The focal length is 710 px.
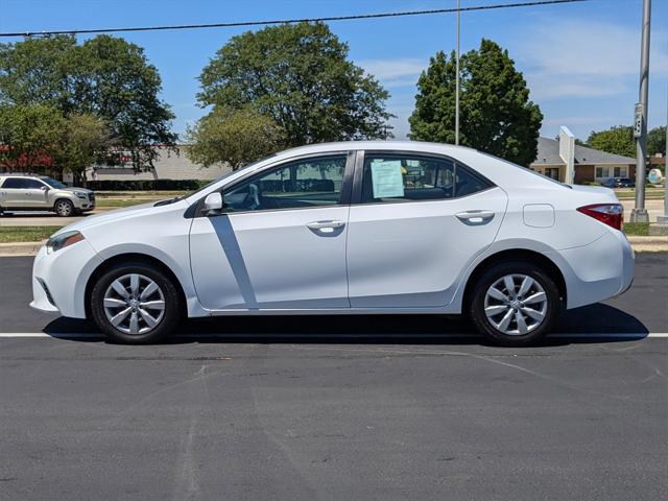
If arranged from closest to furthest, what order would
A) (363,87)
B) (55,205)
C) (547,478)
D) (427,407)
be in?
(547,478), (427,407), (55,205), (363,87)

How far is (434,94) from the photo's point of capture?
2005 inches

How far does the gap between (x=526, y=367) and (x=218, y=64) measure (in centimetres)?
6084

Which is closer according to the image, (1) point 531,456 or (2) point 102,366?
(1) point 531,456

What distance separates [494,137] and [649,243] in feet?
133

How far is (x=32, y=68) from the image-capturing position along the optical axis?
58.9 meters

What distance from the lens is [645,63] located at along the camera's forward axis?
50.6ft

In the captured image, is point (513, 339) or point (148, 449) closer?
point (148, 449)

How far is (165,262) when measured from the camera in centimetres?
601

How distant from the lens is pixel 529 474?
12.1ft

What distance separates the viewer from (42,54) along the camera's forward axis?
2315 inches

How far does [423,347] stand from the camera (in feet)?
20.4

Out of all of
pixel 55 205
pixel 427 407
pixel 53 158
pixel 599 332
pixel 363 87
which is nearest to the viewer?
pixel 427 407

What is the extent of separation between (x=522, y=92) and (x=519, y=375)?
161 feet

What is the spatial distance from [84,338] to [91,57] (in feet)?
190

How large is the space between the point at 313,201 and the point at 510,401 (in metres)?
2.35

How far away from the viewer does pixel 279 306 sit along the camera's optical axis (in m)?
6.11

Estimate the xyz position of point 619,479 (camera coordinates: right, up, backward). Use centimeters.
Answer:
(145, -117, -362)

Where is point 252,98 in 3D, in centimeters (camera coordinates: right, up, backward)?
(-711, 1318, -6172)

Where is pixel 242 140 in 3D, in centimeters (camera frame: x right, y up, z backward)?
(-631, 761, -4916)

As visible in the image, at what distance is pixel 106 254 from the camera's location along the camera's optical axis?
605 cm

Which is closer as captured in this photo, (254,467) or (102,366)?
(254,467)

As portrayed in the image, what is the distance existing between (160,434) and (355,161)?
2.92 m
